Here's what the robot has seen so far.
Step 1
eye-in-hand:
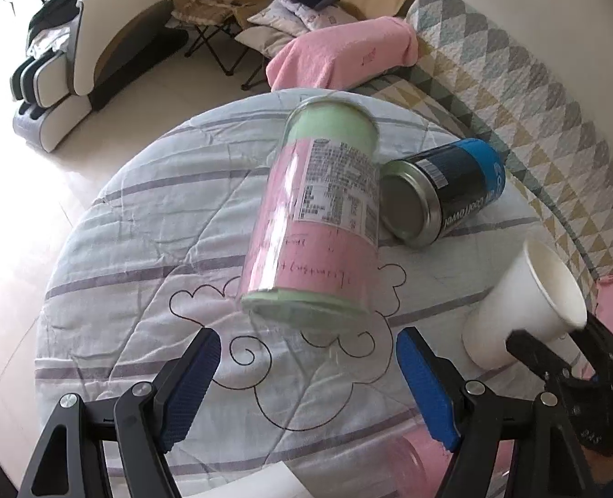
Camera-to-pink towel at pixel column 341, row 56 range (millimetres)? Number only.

599

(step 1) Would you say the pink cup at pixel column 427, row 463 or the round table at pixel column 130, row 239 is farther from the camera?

round table

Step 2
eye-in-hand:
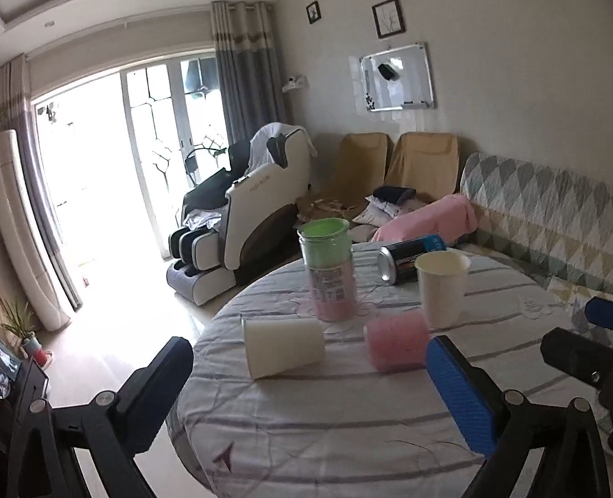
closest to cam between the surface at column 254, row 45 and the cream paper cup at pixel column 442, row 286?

cream paper cup at pixel column 442, row 286

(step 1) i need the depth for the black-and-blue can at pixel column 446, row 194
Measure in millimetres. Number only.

164

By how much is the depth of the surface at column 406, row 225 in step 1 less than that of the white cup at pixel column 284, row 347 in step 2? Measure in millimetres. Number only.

102

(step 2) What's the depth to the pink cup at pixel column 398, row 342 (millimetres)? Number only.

273

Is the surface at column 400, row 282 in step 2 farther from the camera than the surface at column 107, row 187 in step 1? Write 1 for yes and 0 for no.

1

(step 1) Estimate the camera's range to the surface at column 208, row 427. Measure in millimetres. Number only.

134

